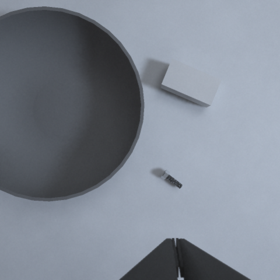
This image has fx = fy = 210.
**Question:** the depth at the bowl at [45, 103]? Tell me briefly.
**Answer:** Somewhere near 23.4 cm.

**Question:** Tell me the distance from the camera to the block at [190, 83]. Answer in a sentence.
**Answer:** The block at [190, 83] sits about 21.1 cm away.

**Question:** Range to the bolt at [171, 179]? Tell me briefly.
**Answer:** Estimated at 22.5 cm.

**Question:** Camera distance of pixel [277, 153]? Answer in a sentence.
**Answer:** That's 22.5 cm.

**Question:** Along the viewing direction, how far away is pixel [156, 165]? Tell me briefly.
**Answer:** Close to 23.3 cm.

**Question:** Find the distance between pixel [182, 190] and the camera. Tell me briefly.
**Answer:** Depth: 23.2 cm.

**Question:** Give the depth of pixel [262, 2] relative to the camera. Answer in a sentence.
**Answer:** The depth is 22.2 cm.

